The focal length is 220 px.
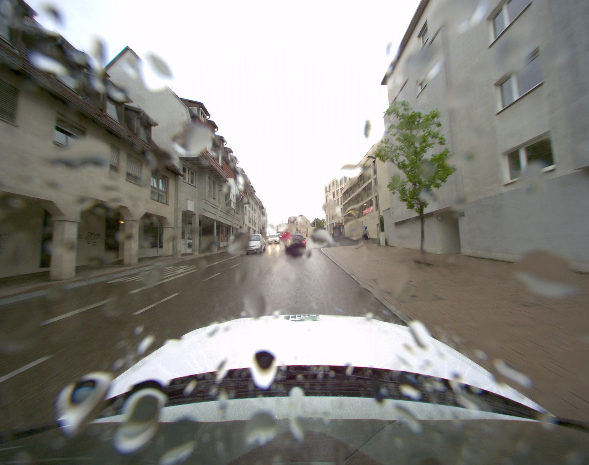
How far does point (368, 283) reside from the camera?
6.24 m

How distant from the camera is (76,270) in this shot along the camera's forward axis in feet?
29.2

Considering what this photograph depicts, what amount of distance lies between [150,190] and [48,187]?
566 cm

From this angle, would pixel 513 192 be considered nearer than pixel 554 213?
No

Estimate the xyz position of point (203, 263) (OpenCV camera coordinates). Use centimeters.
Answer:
(-534, 181, 1241)

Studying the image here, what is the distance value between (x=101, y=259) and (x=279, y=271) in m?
12.2

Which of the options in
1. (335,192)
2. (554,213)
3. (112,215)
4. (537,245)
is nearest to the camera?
(554,213)

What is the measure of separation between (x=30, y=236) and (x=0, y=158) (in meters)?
4.98

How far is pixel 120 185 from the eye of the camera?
36.8 feet

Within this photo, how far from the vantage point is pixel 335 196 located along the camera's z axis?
79.1 meters

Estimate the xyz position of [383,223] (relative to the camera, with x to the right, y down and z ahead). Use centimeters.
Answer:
(782, -66, 2038)

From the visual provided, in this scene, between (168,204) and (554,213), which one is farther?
(168,204)

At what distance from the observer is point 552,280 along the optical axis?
17.7 ft

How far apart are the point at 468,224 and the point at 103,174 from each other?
16917 millimetres

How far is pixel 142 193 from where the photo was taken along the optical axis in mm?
12883

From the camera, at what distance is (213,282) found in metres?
7.18

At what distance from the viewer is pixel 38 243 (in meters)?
10.1

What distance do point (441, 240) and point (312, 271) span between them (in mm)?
8405

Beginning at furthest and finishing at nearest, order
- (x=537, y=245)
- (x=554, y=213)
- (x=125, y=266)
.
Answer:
(x=125, y=266), (x=537, y=245), (x=554, y=213)

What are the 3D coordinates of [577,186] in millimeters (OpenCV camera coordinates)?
(7632, -1196, 6025)

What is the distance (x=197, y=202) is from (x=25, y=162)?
11268 mm

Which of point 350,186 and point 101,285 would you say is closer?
point 101,285

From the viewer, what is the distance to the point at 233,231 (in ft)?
111
